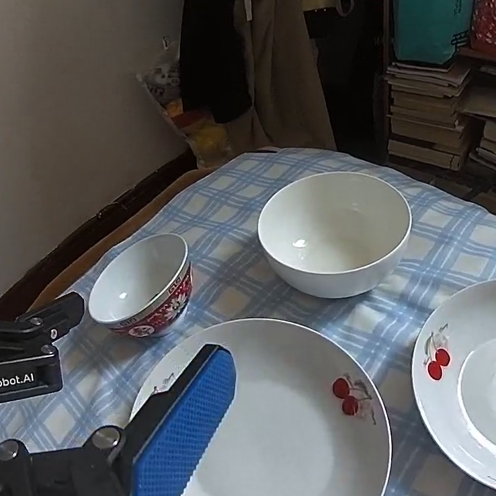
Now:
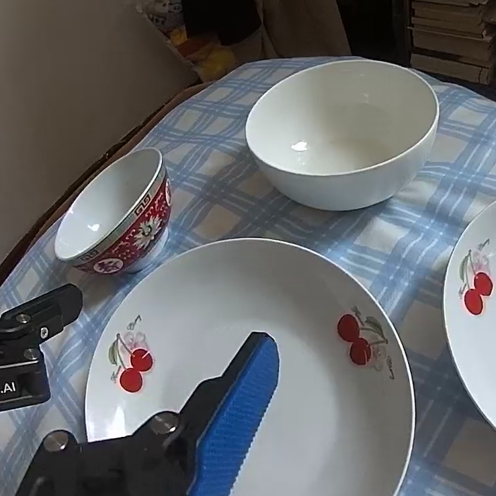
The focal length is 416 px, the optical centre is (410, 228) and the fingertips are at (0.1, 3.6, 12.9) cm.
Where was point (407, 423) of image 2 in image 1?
[385, 458]
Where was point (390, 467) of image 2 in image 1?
[372, 490]
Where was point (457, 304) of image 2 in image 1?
[422, 371]
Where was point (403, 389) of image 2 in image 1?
[382, 433]
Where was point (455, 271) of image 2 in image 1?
[421, 348]
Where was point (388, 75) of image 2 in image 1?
[372, 187]
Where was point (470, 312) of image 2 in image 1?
[432, 378]
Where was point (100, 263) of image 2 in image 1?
[135, 328]
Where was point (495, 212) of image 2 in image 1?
[453, 302]
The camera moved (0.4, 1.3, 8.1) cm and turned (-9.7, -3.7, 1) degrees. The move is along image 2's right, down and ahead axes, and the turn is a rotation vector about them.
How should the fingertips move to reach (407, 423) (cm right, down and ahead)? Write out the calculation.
In image 1: (385, 458)
Lens distortion: too large to triangulate
Estimated depth ≈ 17.7 cm
Right of the camera ≈ -0.1 cm
Down from the camera ≈ 9.0 cm
Offset = (right, down, depth) − fingertips = (-0.1, 9.0, 17.7) − (0.1, 3.6, 12.9) = (-0.2, 5.4, 4.8) cm
If I closed now, would that point be between the fingertips? no
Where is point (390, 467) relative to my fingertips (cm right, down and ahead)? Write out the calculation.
In image 1: (372, 490)
Lens distortion: too large to triangulate
Estimated depth ≈ 16.9 cm
Right of the camera ≈ -0.9 cm
Down from the camera ≈ 11.0 cm
Offset = (right, down, depth) − fingertips = (-0.9, 11.0, 16.9) − (0.1, 3.6, 12.9) = (-1.0, 7.4, 4.0) cm
If I closed now, would that point be between the fingertips? no
